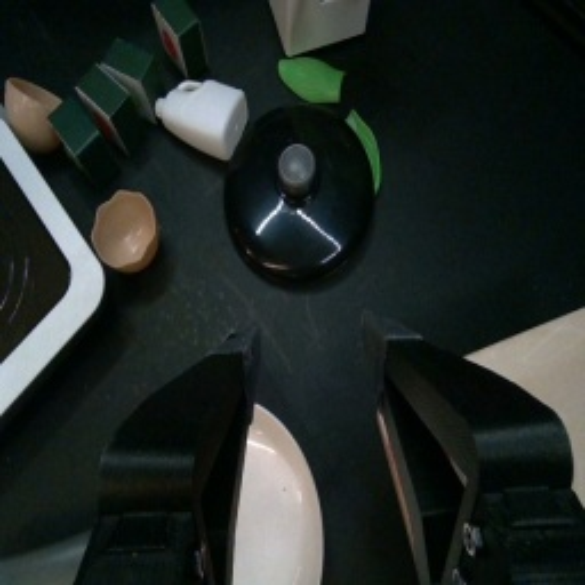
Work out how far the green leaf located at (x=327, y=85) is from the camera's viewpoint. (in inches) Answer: 11.4
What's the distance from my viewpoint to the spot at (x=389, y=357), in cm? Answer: 11.6
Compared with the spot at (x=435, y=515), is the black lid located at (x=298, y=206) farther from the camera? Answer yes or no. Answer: yes
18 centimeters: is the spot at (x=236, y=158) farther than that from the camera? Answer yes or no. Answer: yes
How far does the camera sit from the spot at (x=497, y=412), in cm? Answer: 7.6
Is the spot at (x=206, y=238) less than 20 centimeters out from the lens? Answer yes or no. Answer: no
